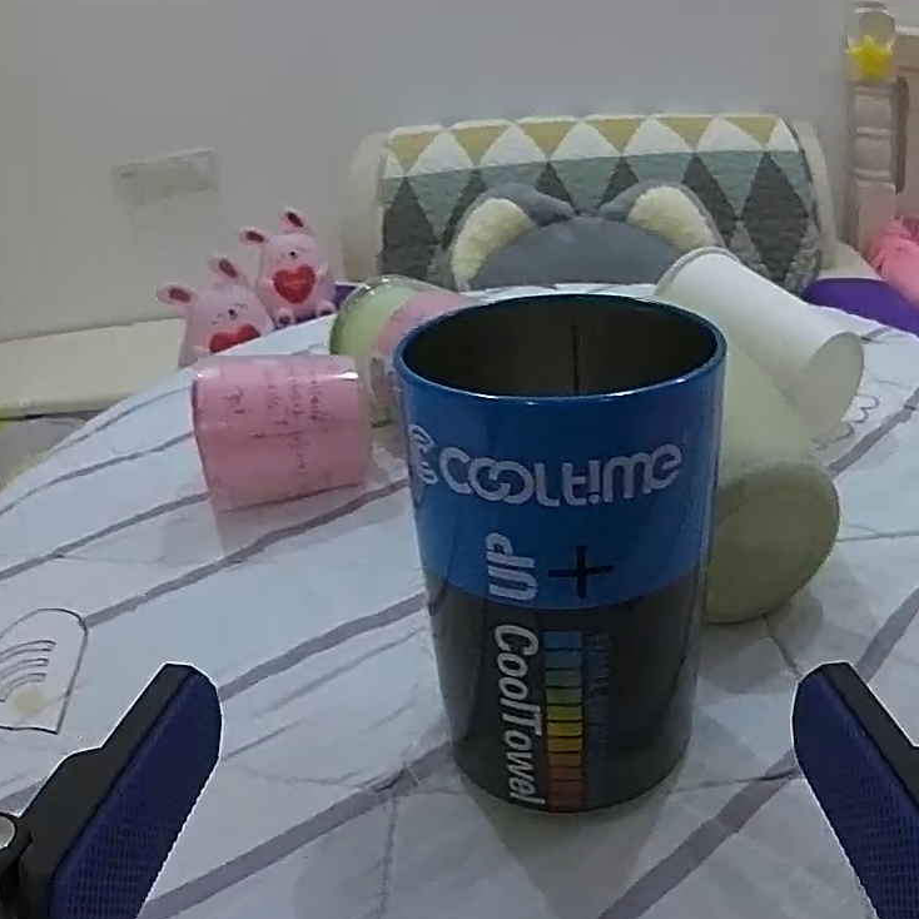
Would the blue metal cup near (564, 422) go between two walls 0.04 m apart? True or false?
false

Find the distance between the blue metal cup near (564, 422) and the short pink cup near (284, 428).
Roughly 0.189 m.

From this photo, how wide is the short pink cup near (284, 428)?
The short pink cup near (284, 428): about 0.068 m.

